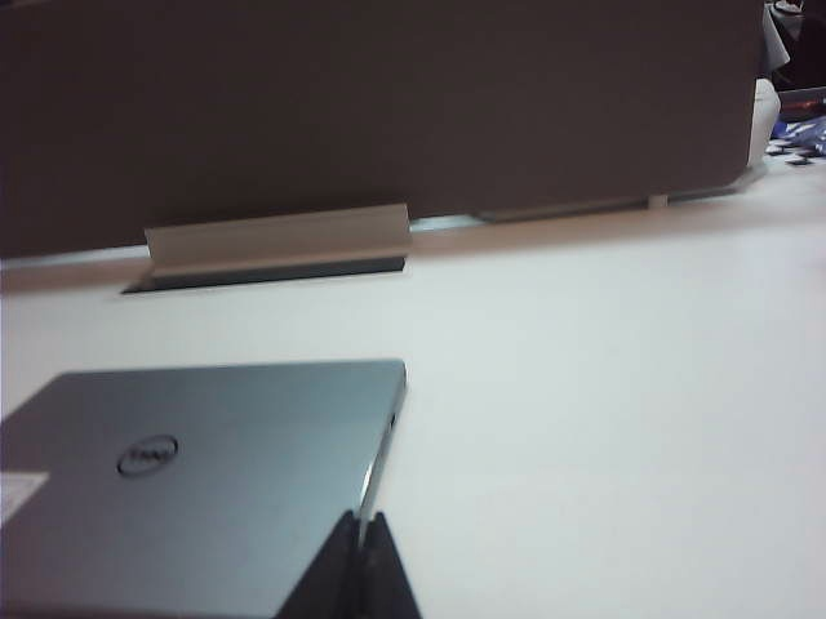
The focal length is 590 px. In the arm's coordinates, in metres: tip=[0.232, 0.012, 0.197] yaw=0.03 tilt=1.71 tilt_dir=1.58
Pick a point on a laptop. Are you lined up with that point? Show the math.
Laptop: pixel (194, 498)
Where the gripper would land if it went straight down: below the image
Gap right in the image ≈ -0.158 m
Gap up in the image ≈ 0.213 m
Image right, in the arm's axes = (cos(yaw), sin(yaw)) = (cos(0.03), sin(0.03)) = (1.000, 0.030)
Image up, in the arm's axes = (-sin(yaw), cos(yaw)) = (-0.030, 1.000)
Move = gap right · image right + gap up · image up = -0.158 · (1.000, 0.030) + 0.213 · (-0.030, 1.000) = (-0.164, 0.208) m
Goal = tip + move = (0.232, 0.012) + (-0.164, 0.208) = (0.068, 0.220) m
Distance to move = √((-0.164)² + 0.208²) = 0.265 m
Lined up (within 0.02 m)? 0.265 ≥ 0.02, so no
